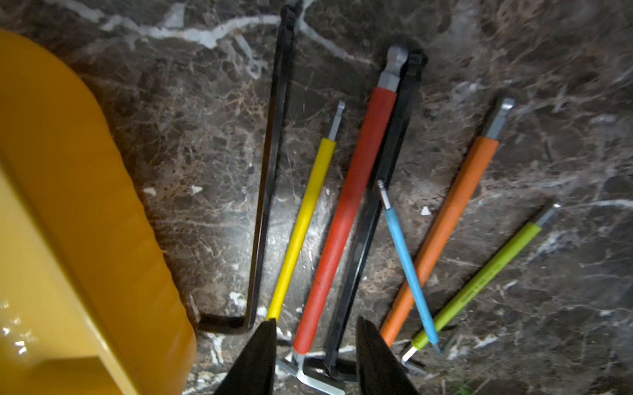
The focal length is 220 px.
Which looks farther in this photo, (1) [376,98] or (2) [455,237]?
(2) [455,237]

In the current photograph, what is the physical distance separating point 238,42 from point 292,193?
83 millimetres

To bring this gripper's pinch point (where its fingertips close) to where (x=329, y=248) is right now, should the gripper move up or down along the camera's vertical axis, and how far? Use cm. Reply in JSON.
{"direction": "up", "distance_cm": 2.1}

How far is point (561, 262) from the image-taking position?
166 mm

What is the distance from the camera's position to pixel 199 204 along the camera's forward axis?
0.475 feet

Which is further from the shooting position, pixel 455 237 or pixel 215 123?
pixel 455 237

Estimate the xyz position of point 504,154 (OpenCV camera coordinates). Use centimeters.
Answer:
(12.0, -2.7, 13.8)

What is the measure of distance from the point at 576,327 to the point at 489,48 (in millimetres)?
228

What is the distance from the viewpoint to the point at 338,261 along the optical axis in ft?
0.497

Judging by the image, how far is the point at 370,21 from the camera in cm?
11.5

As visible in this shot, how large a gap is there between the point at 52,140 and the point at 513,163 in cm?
23.7

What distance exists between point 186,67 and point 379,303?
0.644 feet

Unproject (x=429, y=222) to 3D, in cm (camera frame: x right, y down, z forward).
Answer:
(8.0, 1.3, 15.3)

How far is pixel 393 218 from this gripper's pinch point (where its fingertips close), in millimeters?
76

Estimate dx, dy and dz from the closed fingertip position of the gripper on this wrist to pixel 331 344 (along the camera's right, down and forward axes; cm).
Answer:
(1.4, 5.7, 8.3)

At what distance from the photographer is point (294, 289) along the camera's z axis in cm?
16.9

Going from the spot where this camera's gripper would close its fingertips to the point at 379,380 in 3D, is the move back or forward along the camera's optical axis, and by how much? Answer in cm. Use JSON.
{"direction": "back", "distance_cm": 3.2}

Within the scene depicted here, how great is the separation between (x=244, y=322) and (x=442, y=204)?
16.4 centimetres

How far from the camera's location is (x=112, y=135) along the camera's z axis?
129mm

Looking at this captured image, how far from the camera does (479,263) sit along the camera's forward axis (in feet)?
0.543

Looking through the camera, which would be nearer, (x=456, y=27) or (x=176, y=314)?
(x=456, y=27)

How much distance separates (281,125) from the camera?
12.9 cm

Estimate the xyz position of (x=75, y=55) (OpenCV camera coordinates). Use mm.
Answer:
(-125, -72, 116)

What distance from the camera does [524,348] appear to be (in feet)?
0.638

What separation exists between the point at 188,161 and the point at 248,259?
0.072 metres
